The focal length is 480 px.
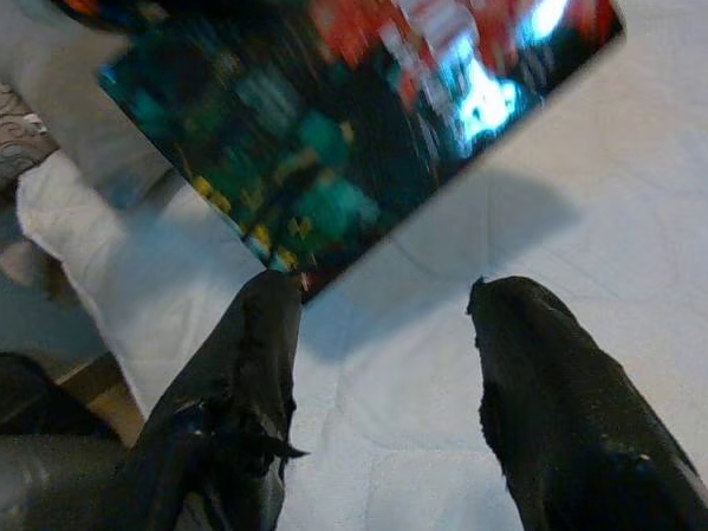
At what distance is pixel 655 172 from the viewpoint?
1.147 ft

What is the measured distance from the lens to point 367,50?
22.3cm

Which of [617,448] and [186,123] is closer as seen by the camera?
[617,448]

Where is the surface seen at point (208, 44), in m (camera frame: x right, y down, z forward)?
(-0.067, -0.102, 0.217)

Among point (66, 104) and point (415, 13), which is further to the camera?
point (66, 104)

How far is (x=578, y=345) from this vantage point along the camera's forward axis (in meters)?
0.072

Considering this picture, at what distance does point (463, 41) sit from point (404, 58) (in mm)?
29

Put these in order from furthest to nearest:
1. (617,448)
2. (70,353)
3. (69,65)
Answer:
1. (70,353)
2. (69,65)
3. (617,448)

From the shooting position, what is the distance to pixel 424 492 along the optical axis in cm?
24.8

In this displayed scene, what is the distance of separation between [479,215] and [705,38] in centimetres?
31.5

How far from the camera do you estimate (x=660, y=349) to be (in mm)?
268

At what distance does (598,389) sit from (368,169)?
0.607ft

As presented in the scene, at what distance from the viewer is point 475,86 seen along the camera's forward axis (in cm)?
22.8

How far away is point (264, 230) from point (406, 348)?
0.386ft

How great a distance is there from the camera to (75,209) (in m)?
0.460

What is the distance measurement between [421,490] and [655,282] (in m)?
0.192

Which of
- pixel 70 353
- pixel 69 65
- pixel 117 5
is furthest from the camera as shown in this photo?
pixel 70 353

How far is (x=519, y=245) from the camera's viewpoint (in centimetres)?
32.8

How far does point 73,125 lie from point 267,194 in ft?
0.763

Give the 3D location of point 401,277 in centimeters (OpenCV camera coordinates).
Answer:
(3.2, 0.8, 32.6)

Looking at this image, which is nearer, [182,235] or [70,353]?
[182,235]

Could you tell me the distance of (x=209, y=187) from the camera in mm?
234

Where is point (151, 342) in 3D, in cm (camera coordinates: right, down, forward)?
(-15.7, 6.0, 36.7)
